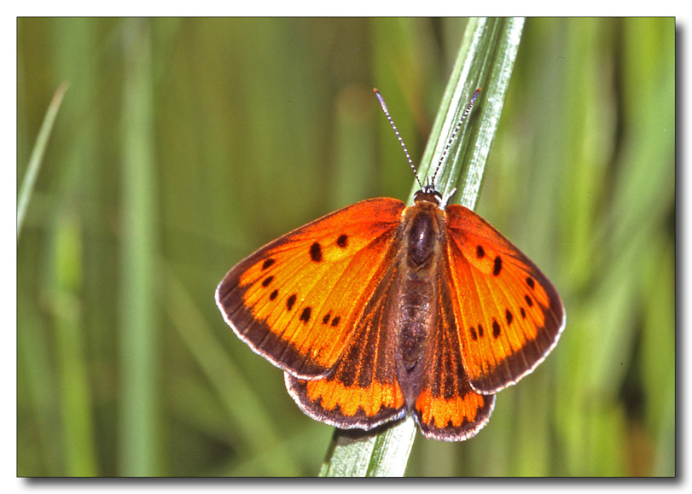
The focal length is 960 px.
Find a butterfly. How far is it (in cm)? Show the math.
Pixel: (395, 312)
Edges: (216, 299), (564, 322)
Apparent span = √((564 − 216)² + (322 − 299)²) = 349 px
Real span ≈ 3.3 cm
Depth = focal length × real span / apparent span = 960 × 3.3 / 349 = 9.1 cm
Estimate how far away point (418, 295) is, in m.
0.093
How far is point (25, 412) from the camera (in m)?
0.115
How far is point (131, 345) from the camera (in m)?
0.105
